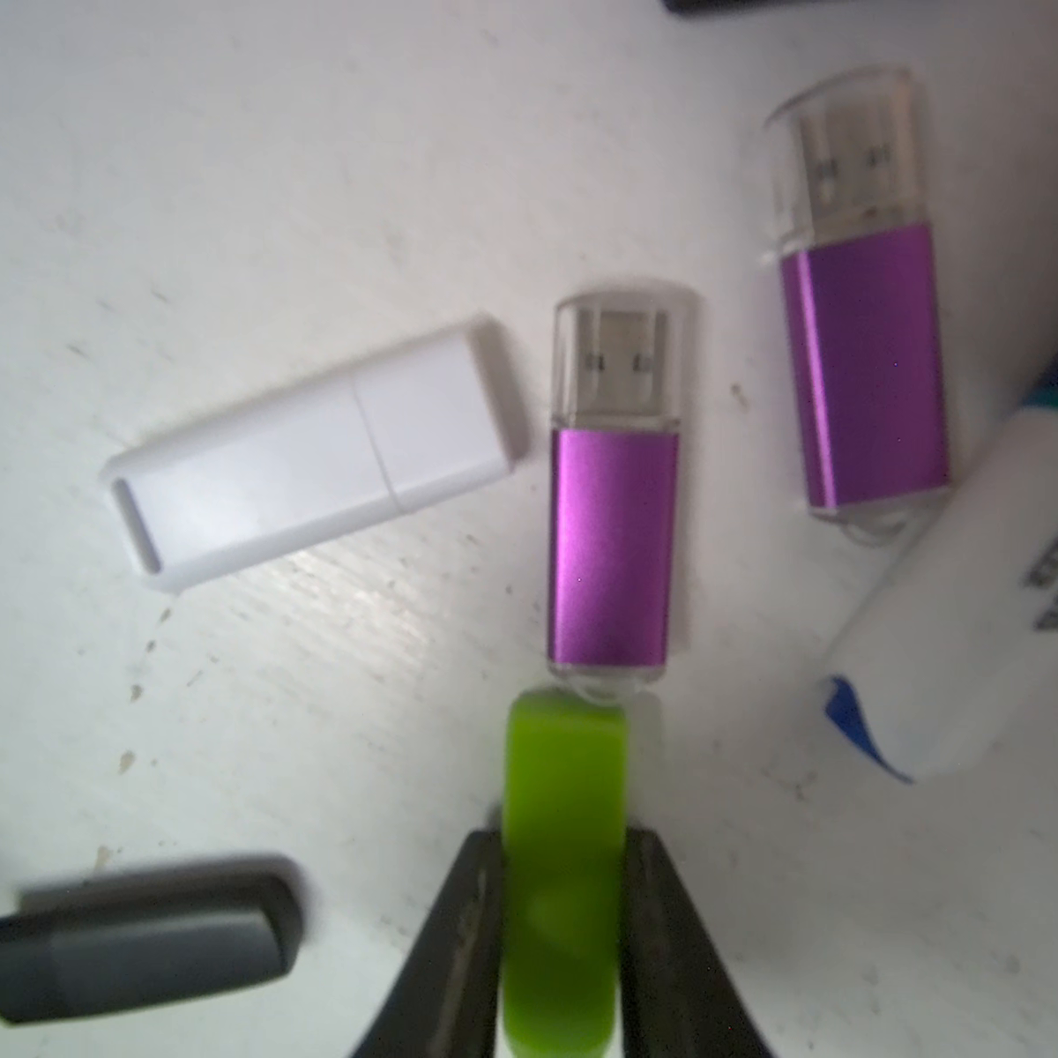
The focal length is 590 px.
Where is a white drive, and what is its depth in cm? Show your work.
Pixel: (312, 468)
Edges: (124, 529), (495, 396)
Apparent span = sqrt((495 - 124)^2 + (529 - 396)^2) = 394 px
True span ≈ 5.5 cm
Distance = focal length * true span / apparent span = 590 * 5.5 / 394 = 8.2 cm
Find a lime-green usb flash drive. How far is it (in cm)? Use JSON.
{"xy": [563, 778], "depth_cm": 8.4}
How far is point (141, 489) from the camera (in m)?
0.081
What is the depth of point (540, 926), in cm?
8.4
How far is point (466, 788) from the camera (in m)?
0.100
